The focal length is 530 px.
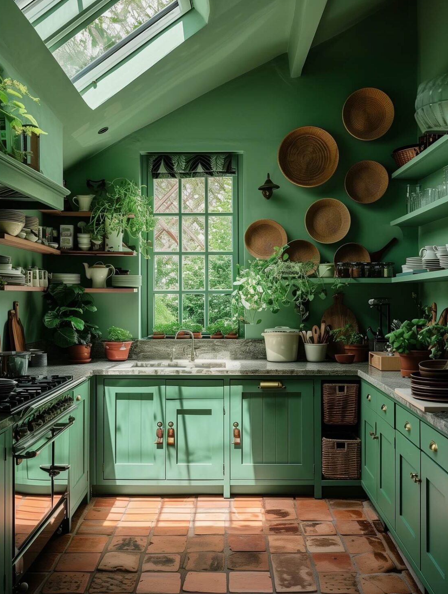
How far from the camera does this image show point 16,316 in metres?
3.76

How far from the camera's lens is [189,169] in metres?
4.49

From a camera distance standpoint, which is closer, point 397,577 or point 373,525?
point 397,577

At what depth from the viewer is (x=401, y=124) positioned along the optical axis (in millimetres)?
4343

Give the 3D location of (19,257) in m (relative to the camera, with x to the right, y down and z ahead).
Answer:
(-1.49, -0.29, 3.86)

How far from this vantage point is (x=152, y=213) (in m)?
4.36

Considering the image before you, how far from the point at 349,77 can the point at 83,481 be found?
3.73 m

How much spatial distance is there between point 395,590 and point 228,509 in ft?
4.24

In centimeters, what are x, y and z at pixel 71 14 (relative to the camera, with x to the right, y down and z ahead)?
(-84, -156, 292)

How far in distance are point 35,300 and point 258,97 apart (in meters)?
2.47

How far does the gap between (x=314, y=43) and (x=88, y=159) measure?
2099mm

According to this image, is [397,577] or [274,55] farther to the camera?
[274,55]

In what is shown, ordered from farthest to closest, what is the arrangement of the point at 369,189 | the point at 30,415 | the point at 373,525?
the point at 369,189
the point at 373,525
the point at 30,415

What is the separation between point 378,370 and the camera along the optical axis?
11.9 feet

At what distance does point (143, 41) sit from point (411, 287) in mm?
2759

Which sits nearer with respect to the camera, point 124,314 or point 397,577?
point 397,577

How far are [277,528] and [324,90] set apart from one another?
11.1 feet

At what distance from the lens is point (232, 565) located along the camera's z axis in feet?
8.90

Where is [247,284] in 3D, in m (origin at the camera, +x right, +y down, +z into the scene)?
(0.19, -0.10, 4.16)

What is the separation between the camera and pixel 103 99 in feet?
11.8

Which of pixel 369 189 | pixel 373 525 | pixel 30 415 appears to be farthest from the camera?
pixel 369 189

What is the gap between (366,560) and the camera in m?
2.75

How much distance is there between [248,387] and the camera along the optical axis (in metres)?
3.69
